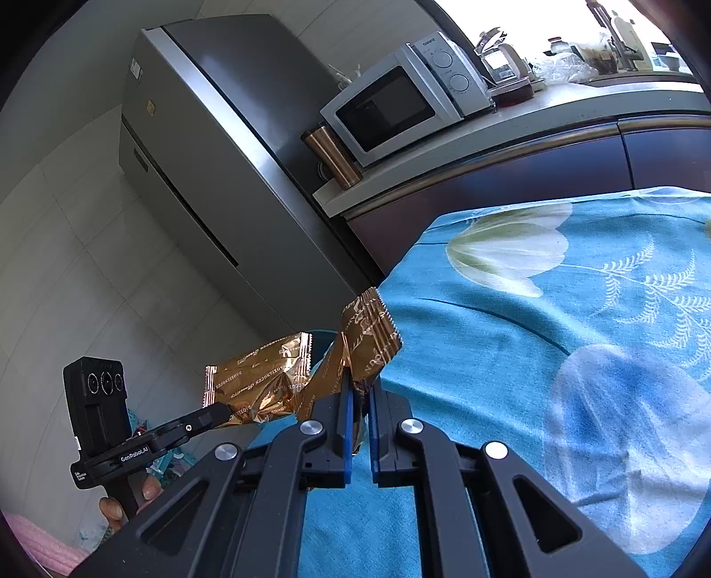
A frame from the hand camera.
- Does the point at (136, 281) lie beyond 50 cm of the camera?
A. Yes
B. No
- A. Yes
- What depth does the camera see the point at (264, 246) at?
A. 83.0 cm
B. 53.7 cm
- A. 83.0 cm
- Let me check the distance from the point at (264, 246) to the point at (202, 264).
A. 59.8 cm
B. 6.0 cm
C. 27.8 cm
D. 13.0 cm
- A. 59.8 cm
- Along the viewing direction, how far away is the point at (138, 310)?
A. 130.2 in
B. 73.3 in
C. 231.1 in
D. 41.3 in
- D. 41.3 in
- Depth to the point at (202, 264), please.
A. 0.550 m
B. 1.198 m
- B. 1.198 m
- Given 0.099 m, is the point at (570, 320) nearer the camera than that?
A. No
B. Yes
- A. No
